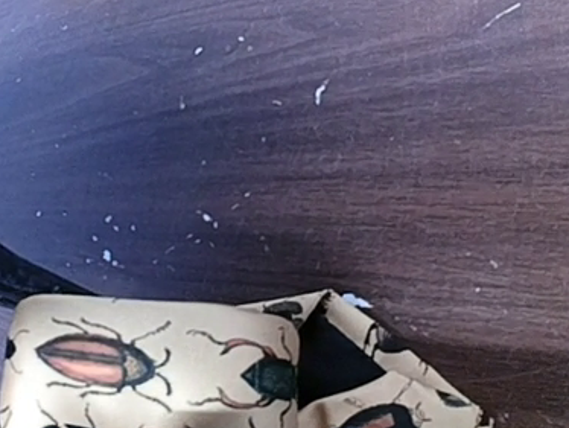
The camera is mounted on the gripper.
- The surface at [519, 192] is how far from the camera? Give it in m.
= 0.123
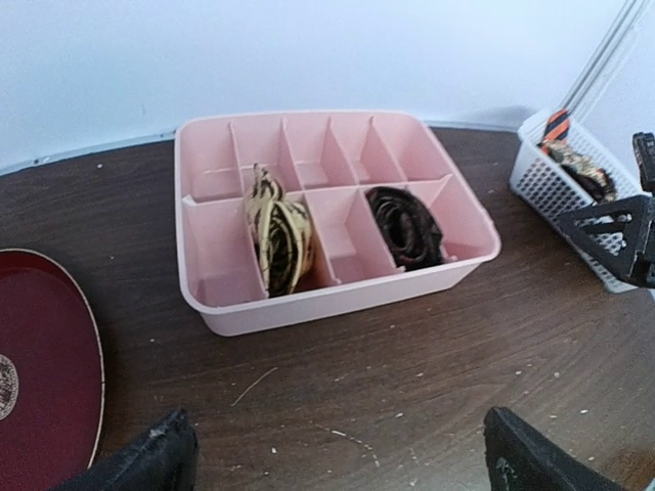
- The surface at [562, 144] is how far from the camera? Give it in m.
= 0.523
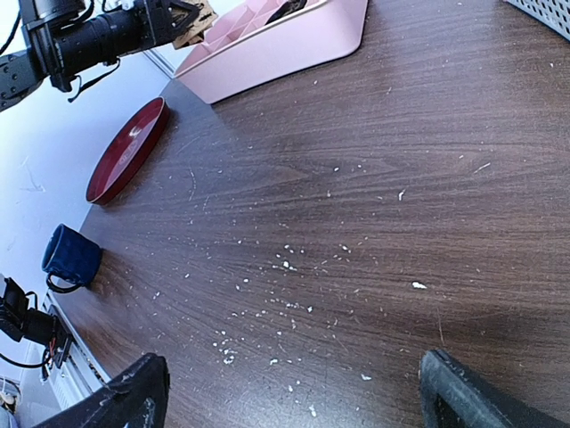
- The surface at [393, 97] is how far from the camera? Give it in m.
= 0.262
